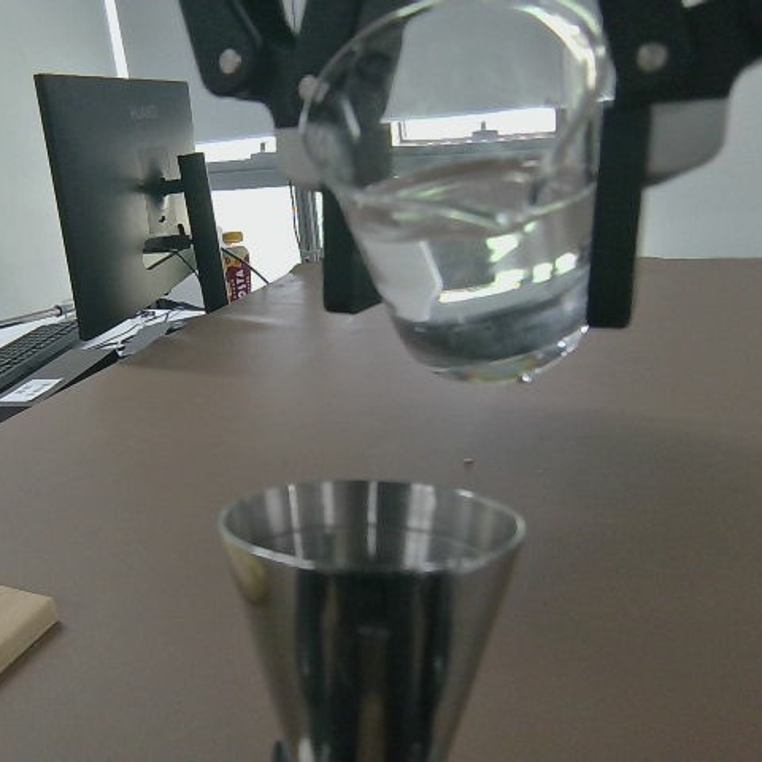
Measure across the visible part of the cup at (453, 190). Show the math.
Real size ≈ 4.5 cm
Endpoints: (332, 190), (592, 190)
Apparent size = 592 − 332 = 260 px
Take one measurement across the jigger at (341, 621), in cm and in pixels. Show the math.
Real size ≈ 3.5 cm
Endpoints: (250, 621), (492, 621)
Apparent size = 492 − 250 = 242 px
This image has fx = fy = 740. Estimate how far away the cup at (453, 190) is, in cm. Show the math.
Depth = focal length × real size / apparent size = 740 × 4.5 / 260 = 12.8 cm
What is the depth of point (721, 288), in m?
0.964
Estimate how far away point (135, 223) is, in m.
1.059
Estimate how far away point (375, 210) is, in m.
0.126
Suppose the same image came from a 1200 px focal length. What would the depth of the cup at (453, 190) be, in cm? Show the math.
Depth = focal length × real size / apparent size = 1200 × 4.5 / 260 = 20.8 cm
